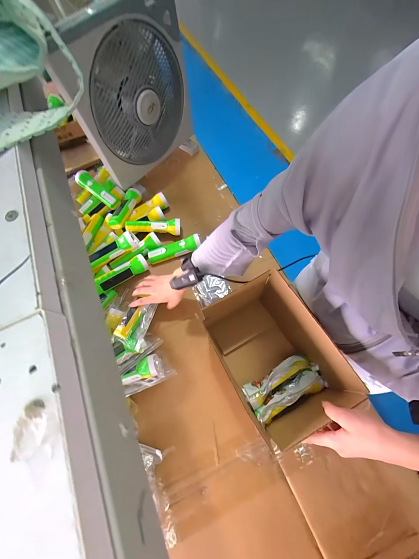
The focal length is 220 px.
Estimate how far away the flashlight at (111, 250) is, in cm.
65.8
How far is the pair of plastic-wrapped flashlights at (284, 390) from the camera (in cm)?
49.3
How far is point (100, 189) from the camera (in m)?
0.723
